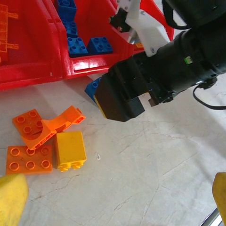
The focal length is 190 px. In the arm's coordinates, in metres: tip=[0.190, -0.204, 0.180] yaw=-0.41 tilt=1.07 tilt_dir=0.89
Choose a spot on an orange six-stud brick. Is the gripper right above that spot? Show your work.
Orange six-stud brick: pixel (29, 157)
Going straight down, the gripper lands at: (59, 209)
Error right in the picture ~ -0.046 m
Error up in the picture ~ 0.050 m
Picture right, in the arm's axes = (cos(yaw), sin(yaw)) = (cos(-0.41), sin(-0.41)) = (0.917, -0.399)
Picture up, in the arm's axes = (-sin(yaw), cos(yaw)) = (0.399, 0.917)
Move = error right * picture right + error up * picture up = -0.046 * (0.917, -0.399) + 0.050 * (0.399, 0.917) = (-0.022, 0.064) m
Goal = tip + move = (0.190, -0.204) + (-0.022, 0.064) = (0.168, -0.140) m
Length of the move = sqrt((-0.022)**2 + 0.064**2) = 0.068 m
Lined up (within 0.02 m)? 0.068 >= 0.02, so no
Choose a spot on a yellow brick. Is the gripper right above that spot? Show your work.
Yellow brick: pixel (70, 150)
Going straight down, the gripper lands at: (59, 209)
Error right in the picture ~ -0.003 m
Error up in the picture ~ 0.062 m
Picture right, in the arm's axes = (cos(yaw), sin(yaw)) = (cos(-0.41), sin(-0.41)) = (0.917, -0.399)
Picture up, in the arm's axes = (-sin(yaw), cos(yaw)) = (0.399, 0.917)
Move = error right * picture right + error up * picture up = -0.003 * (0.917, -0.399) + 0.062 * (0.399, 0.917) = (0.022, 0.058) m
Goal = tip + move = (0.190, -0.204) + (0.022, 0.058) = (0.212, -0.146) m
Length of the move = sqrt(0.022**2 + 0.058**2) = 0.062 m
Lined up (within 0.02 m)? 0.062 >= 0.02, so no
